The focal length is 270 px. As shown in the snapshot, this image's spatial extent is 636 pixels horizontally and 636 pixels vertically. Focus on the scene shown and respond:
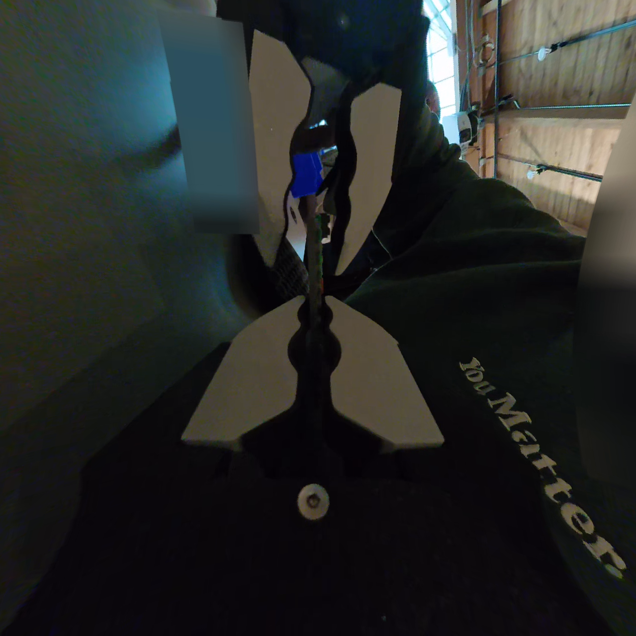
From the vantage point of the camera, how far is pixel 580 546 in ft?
0.39

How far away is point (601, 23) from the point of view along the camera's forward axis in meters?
2.38

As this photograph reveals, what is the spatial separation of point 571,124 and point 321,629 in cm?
424.2

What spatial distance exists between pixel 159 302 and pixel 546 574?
166mm

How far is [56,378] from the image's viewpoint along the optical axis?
91 millimetres

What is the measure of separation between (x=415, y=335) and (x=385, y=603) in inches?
7.96

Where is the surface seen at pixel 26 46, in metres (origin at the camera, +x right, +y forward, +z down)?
(-0.122, 0.112, -0.114)

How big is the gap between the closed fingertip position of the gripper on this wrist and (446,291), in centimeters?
16.0

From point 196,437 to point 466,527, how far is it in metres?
0.06

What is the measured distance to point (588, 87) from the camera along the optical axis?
264.6 cm

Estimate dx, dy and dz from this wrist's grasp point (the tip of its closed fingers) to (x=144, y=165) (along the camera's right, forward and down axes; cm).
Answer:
(-10.3, 1.7, -8.3)

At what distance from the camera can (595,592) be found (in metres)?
0.11

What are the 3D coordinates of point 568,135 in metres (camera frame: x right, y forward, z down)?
(2.796, 2.974, -2.029)

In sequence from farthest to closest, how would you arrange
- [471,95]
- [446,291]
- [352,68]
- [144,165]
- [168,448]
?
[471,95]
[446,291]
[144,165]
[352,68]
[168,448]

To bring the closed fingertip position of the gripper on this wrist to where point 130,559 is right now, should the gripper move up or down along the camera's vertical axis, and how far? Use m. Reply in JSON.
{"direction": "down", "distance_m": 0.047}

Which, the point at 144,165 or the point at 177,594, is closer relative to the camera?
the point at 177,594

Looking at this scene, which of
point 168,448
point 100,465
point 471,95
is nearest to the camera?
point 168,448

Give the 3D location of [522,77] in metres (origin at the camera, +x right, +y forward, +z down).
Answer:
(2.571, 3.349, -3.016)

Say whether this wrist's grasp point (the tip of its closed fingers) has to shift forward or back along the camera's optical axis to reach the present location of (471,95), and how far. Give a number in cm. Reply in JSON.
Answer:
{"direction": "forward", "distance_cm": 392.2}

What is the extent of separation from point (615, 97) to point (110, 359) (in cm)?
418.8

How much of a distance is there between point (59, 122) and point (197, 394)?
0.458ft

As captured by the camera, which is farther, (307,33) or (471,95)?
(471,95)

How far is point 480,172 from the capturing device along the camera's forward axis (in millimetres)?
4463

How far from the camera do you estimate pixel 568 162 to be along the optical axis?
10.097ft

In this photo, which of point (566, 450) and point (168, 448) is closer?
point (168, 448)

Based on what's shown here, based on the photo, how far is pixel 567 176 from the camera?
3154 millimetres

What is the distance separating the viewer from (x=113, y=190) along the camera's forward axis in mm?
133
